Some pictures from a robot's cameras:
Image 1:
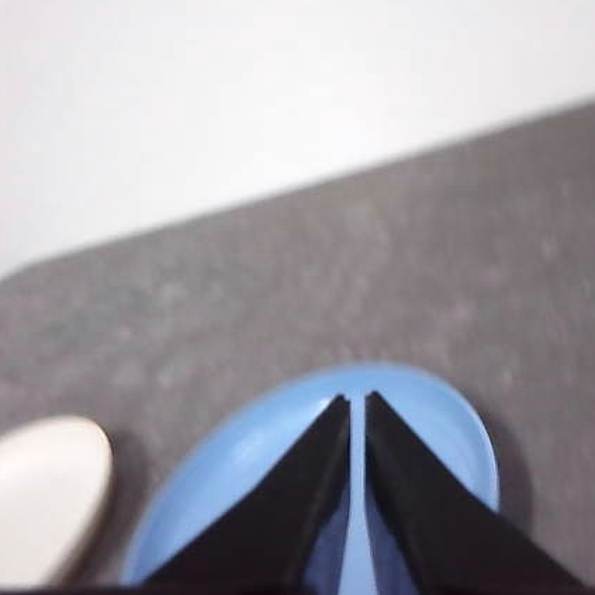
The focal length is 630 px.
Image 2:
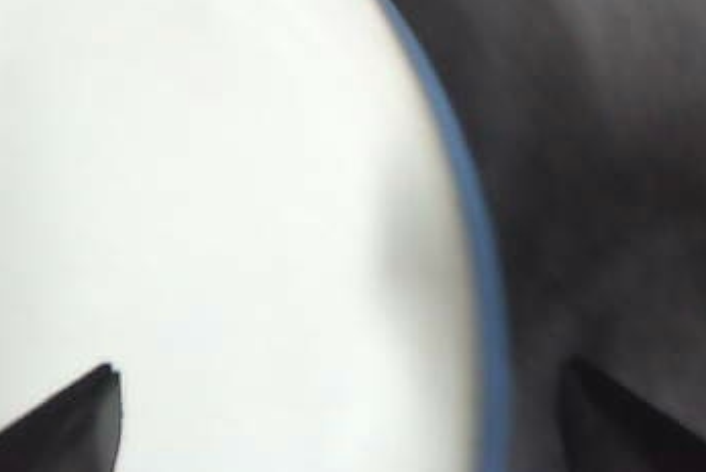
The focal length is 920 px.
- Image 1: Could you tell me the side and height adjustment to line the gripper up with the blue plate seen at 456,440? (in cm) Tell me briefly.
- 5.4 cm right and 13.9 cm down should do it.
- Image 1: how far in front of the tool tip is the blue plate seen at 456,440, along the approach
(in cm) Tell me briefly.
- It's 17.7 cm.
